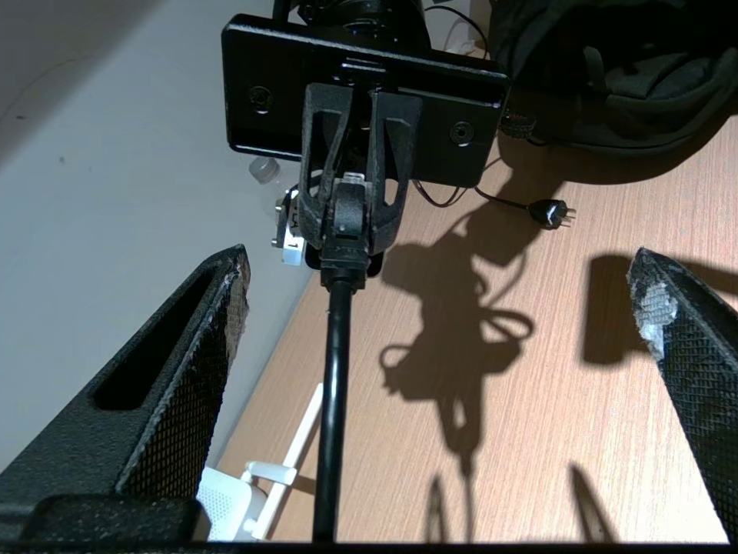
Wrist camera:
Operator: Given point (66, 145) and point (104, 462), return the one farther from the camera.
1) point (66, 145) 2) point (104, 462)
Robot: 1
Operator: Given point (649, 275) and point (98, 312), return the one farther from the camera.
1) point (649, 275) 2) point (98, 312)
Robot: 2
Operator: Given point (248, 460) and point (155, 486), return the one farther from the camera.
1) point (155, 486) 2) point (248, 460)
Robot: 2
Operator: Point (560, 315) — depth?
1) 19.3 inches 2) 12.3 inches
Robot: 1
